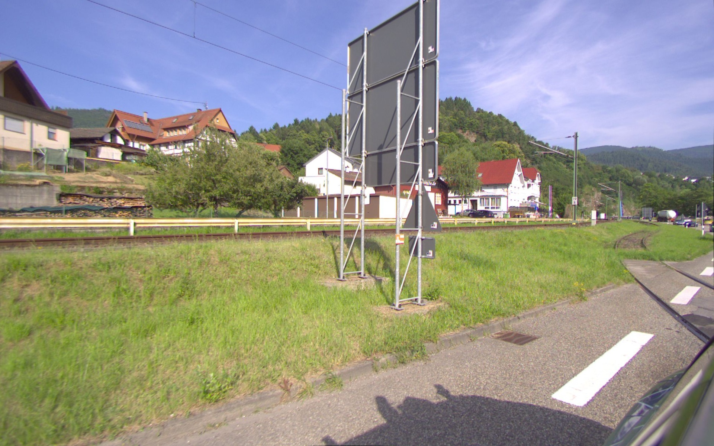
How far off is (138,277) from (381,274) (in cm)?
415

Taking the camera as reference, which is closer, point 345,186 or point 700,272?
point 345,186

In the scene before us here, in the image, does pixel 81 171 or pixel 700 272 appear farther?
pixel 81 171

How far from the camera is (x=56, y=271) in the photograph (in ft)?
15.3

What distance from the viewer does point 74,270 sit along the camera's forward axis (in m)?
4.80

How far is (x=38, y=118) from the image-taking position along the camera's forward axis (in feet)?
132

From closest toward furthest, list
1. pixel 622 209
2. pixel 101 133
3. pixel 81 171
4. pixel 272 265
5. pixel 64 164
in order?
1. pixel 272 265
2. pixel 64 164
3. pixel 81 171
4. pixel 101 133
5. pixel 622 209

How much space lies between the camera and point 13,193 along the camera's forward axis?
26058 millimetres

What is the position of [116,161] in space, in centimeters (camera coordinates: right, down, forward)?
(-2631, -611, 4125)

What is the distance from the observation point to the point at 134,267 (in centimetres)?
528

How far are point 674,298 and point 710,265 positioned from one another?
8.02m

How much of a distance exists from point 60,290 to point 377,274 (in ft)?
16.1

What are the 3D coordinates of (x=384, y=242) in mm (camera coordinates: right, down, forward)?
(837, 596, 9466)

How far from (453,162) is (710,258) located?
144ft

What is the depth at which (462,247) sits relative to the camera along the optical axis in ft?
31.8

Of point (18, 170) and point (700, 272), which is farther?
point (18, 170)

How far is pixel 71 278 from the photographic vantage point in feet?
15.1

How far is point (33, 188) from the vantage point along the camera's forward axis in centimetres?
2687

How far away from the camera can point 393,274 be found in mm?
7353

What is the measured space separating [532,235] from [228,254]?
14.2 metres

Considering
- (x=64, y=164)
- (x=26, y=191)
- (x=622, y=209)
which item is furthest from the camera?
(x=622, y=209)

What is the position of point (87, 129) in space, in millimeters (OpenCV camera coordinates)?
(-36626, -11860, 51088)

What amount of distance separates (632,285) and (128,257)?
10.5 metres
